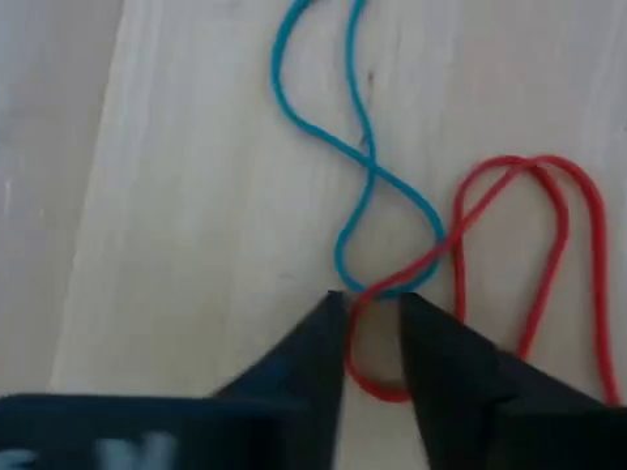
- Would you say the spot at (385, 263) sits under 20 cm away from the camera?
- Yep
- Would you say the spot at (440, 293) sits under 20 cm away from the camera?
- Yep
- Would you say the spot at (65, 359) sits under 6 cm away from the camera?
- Nope
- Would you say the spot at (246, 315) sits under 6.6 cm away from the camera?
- Nope
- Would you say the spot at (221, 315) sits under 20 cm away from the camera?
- Yep
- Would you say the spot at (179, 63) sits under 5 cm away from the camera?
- Nope
